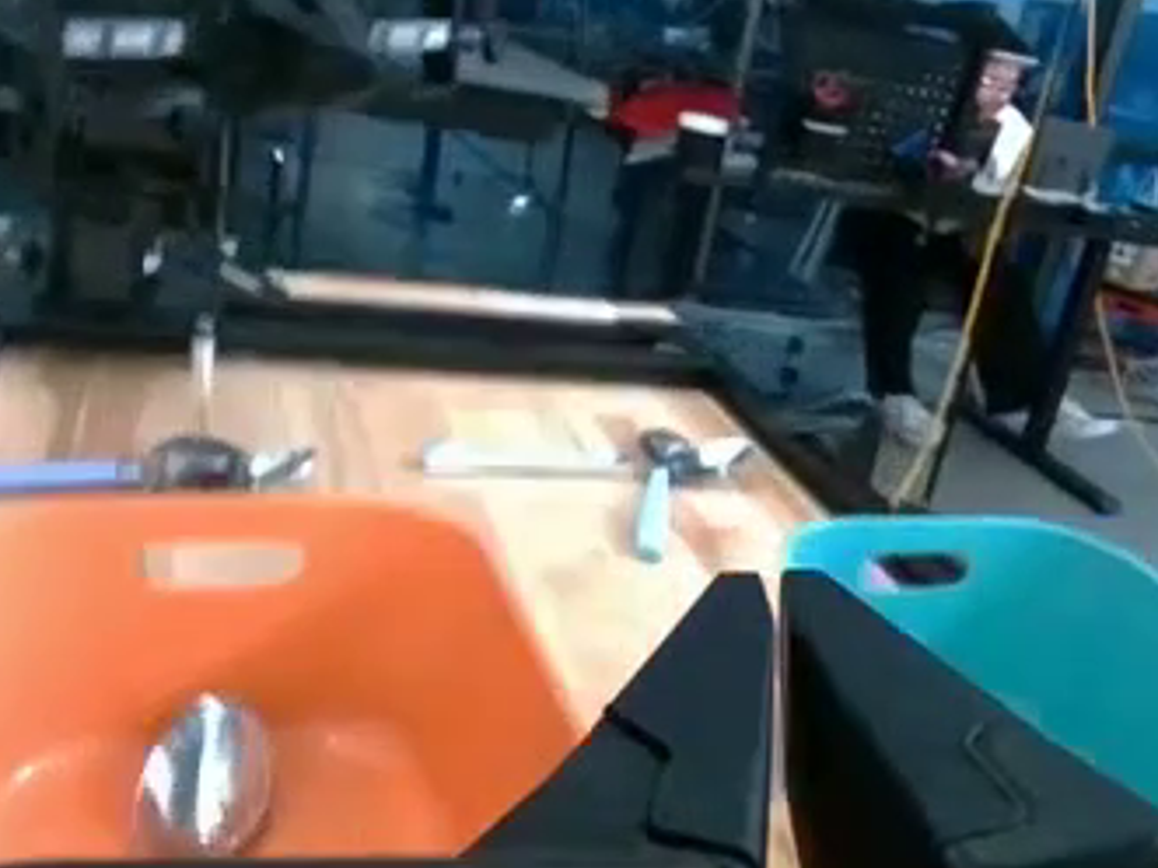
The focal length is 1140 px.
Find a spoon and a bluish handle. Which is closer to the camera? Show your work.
Spoon: pixel (208, 771), depth ≈ 30.6 cm
Bluish handle: pixel (82, 474), depth ≈ 48.2 cm
Compare the depths: 30.6 < 48.2
Closer to the camera: spoon
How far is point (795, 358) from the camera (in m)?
3.838
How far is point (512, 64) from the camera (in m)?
1.116
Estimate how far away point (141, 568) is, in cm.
31.6
